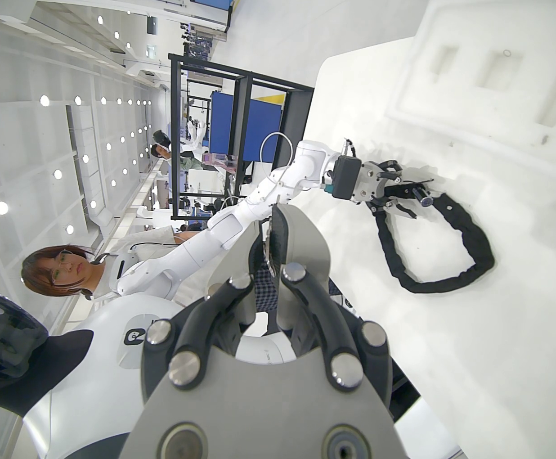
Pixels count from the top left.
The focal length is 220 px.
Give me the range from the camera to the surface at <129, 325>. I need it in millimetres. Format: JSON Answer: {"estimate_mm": 359}
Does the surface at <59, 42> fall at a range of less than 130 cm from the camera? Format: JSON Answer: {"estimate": false}
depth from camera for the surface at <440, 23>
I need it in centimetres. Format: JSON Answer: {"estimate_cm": 31.6}
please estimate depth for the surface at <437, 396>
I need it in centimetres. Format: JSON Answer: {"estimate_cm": 36.7}
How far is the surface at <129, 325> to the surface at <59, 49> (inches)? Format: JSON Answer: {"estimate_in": 200.3}
